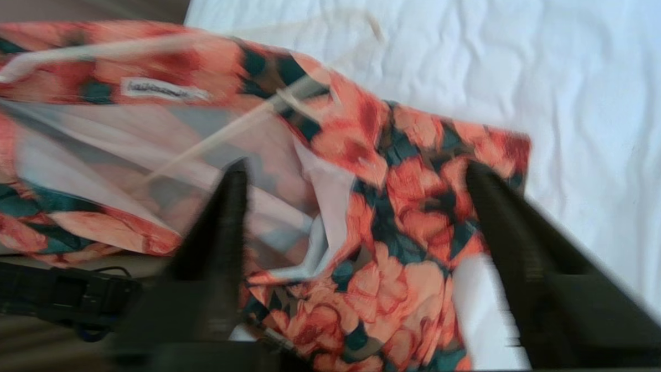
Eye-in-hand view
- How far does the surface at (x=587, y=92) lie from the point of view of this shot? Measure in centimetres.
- The surface at (x=587, y=92) sits about 35.5 cm away.
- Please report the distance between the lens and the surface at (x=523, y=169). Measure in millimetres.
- Its depth is about 376 mm.
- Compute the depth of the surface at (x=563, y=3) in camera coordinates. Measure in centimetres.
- The depth is 37.9 cm.
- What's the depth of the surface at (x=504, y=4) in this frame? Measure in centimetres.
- Maybe 41.7 cm.
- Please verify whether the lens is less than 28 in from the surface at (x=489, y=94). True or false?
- true
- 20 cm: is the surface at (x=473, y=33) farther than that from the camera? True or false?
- true
